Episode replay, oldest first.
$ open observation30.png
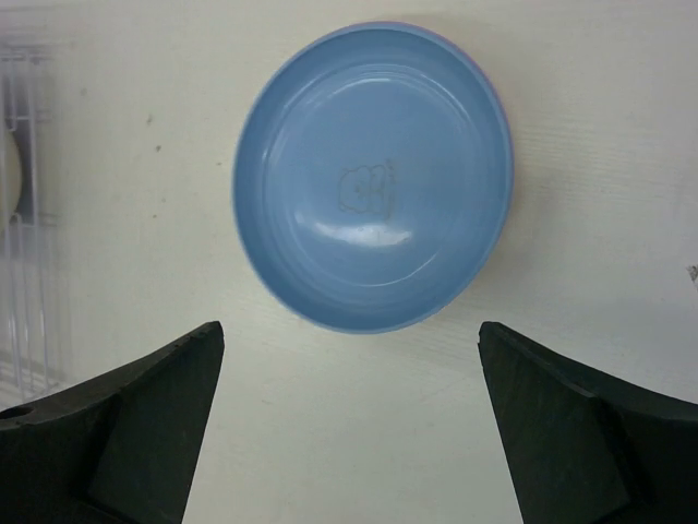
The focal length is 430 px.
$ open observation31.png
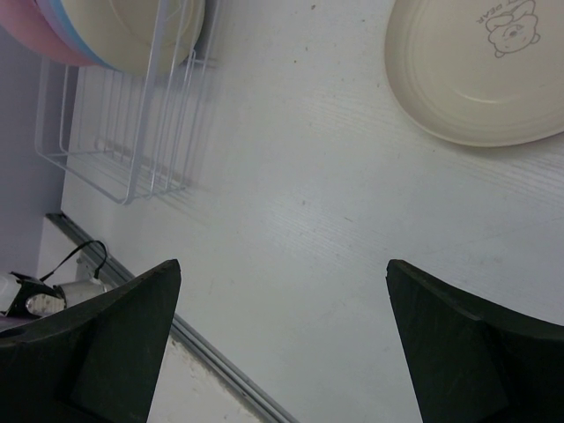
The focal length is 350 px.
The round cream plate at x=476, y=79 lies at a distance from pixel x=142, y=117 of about 366 millimeters.
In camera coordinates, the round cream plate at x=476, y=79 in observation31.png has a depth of 287 millimeters.
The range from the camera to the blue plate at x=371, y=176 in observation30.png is 306 millimeters.
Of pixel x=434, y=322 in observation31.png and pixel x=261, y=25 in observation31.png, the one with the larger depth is pixel x=261, y=25 in observation31.png.
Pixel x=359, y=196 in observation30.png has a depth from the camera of 312 millimeters.
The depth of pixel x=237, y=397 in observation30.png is 400 millimeters.
